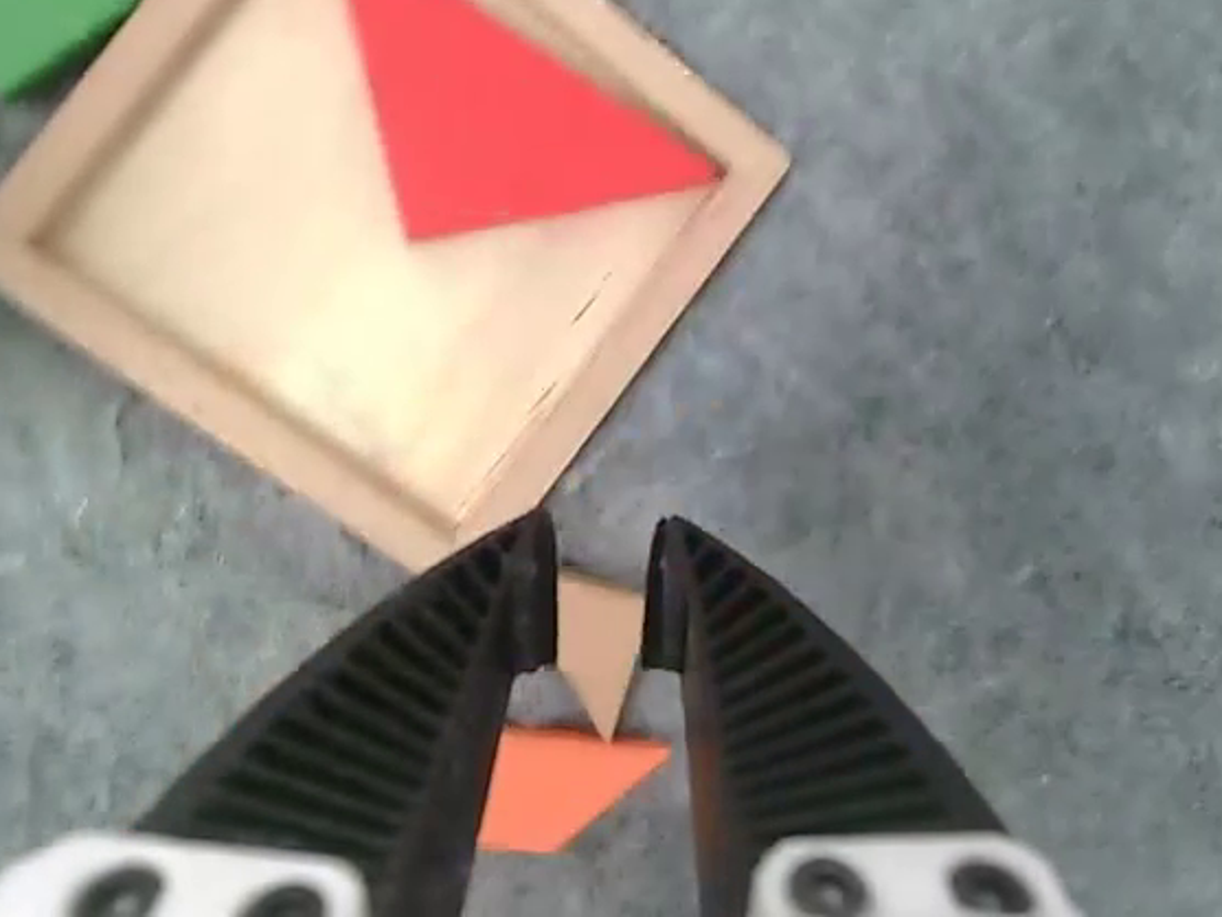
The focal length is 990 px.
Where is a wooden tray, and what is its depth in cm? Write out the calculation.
Location: (198, 227)
Opposite edges: (136, 14), (626, 384)
Size in the image = sqrt((626 - 136)^2 + (384 - 14)^2) = 614 px
True size: about 12.4 cm
Depth = focal length * true size / size in the image = 990 * 12.4 / 614 = 20.0 cm
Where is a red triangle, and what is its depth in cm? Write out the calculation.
Location: (499, 137)
Opposite edges: (403, 225), (528, 39)
Size in the image = sqrt((528 - 403)^2 + (225 - 39)^2) = 224 px
True size: about 4.7 cm
Depth = focal length * true size / size in the image = 990 * 4.7 / 224 = 20.8 cm
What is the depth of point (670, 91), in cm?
21.2
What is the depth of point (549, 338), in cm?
22.0
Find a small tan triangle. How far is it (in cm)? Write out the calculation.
Location: (602, 615)
Opposite edges: (600, 582), (600, 733)
Size in the image = 733 - 582 = 151 px
True size: about 3.6 cm
Depth = focal length * true size / size in the image = 990 * 3.6 / 151 = 23.6 cm
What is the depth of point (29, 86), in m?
0.198
